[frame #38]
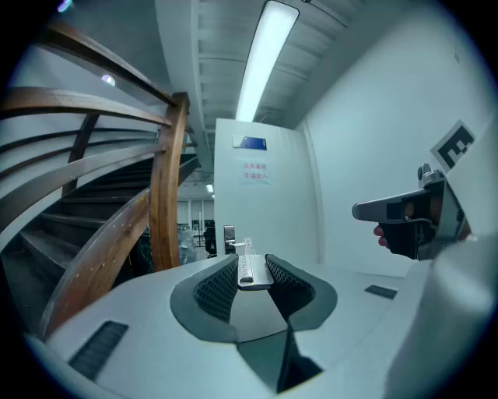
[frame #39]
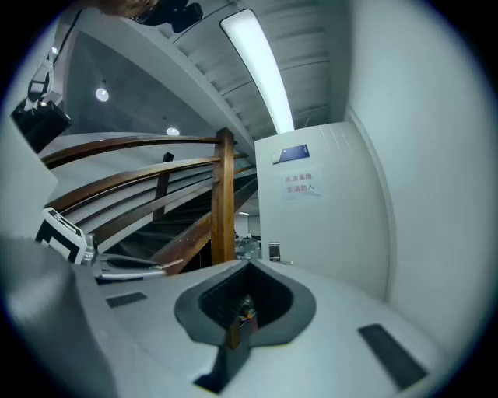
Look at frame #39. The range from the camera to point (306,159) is 75.9 cm.
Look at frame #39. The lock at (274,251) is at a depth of 73.3 cm.
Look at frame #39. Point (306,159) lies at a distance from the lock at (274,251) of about 67.7 cm.
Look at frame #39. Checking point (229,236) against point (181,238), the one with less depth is point (181,238).
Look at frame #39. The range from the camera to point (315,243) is 64.4 cm.
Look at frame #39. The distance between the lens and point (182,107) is 115.4 cm.
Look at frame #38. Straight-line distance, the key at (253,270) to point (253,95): 125.1 cm.
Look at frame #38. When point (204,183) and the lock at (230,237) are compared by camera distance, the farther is point (204,183).
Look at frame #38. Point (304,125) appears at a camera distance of 101.5 cm.
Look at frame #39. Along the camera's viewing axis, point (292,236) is 71.2 cm out.
